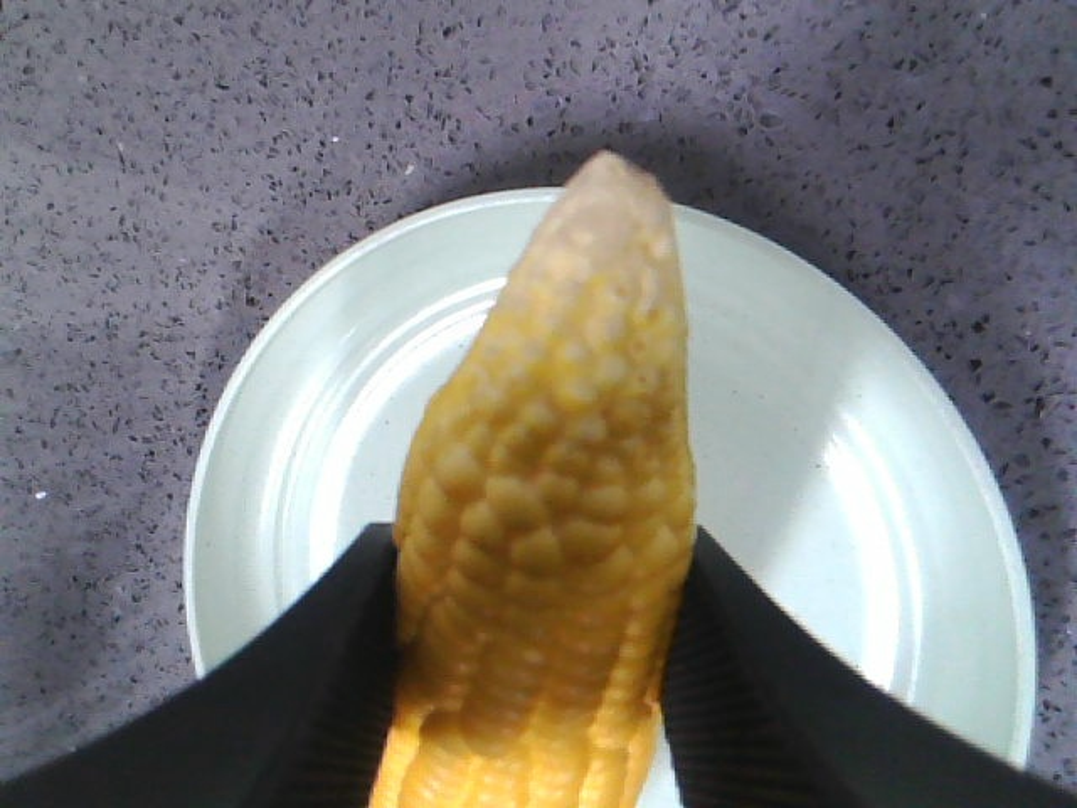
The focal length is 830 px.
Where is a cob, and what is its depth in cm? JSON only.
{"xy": [547, 512], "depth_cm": 9.3}
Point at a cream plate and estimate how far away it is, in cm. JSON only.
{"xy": [847, 487], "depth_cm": 18.4}
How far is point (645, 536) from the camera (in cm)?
9.8
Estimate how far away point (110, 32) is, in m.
0.243
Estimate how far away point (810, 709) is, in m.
0.074
